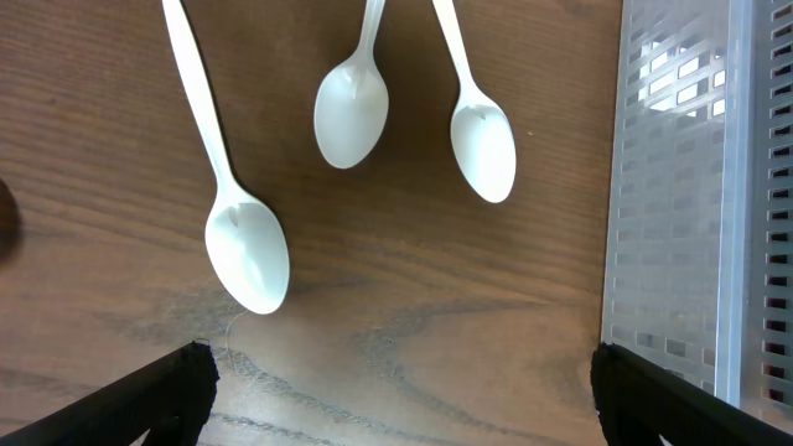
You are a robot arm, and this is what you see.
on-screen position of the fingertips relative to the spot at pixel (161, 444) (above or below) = above
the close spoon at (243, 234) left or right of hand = left
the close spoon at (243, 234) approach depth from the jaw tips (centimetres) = 10.5
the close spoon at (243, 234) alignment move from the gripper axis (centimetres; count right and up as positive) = -7.7, -2.0
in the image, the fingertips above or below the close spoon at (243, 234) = below
